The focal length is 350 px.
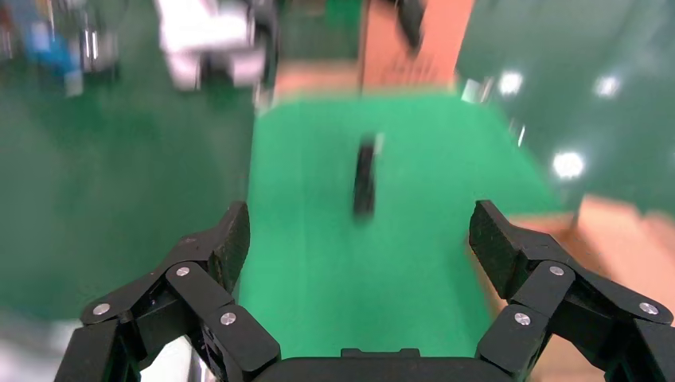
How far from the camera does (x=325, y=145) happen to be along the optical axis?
0.713 meters

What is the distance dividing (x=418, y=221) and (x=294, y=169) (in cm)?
24.9

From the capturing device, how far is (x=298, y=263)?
1.756 ft

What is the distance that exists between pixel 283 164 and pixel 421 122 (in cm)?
32.2

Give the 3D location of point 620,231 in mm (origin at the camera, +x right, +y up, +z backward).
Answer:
(469, -62, -574)

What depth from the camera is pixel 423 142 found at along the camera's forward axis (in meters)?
0.726

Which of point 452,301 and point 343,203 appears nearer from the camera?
point 452,301

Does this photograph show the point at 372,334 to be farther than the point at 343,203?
No

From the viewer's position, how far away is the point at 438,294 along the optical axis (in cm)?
50.2

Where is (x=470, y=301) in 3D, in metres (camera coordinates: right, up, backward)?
(0.187, -0.153, -0.496)

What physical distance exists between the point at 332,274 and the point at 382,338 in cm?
11.6

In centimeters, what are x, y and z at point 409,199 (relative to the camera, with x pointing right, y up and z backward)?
(12.5, -0.8, -62.3)

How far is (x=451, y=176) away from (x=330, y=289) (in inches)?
12.85

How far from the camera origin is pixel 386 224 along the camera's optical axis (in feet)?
1.926

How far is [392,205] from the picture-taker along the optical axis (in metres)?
0.613

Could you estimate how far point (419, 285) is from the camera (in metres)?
0.510

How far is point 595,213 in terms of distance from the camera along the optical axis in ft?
1.950

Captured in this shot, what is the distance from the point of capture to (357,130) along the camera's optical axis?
0.745 meters

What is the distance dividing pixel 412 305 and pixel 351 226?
0.162 m

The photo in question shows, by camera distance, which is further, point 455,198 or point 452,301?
point 455,198

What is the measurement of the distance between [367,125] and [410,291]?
1.276ft
